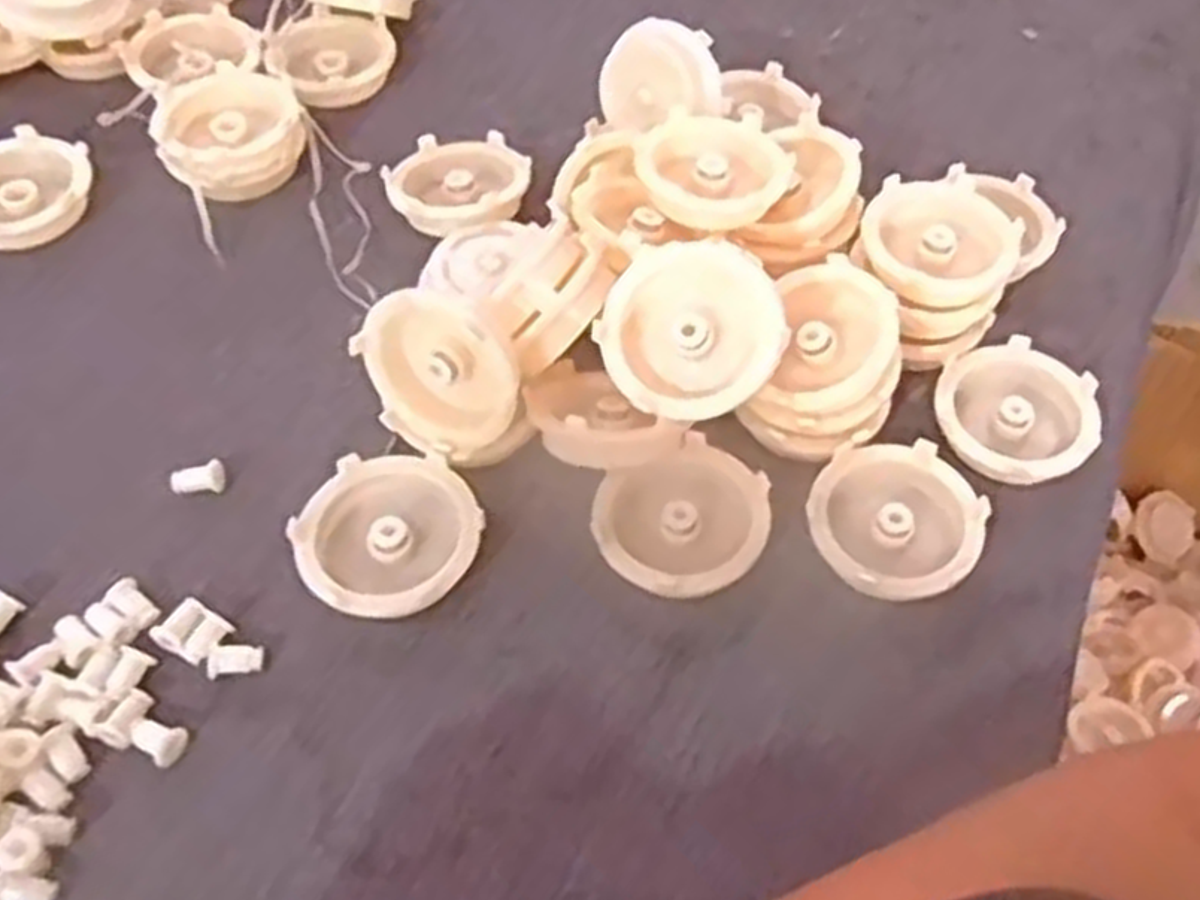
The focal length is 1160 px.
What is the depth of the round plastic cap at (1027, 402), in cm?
43.5
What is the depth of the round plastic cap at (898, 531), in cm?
40.0
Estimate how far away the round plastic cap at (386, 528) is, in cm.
38.9
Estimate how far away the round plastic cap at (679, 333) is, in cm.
38.8
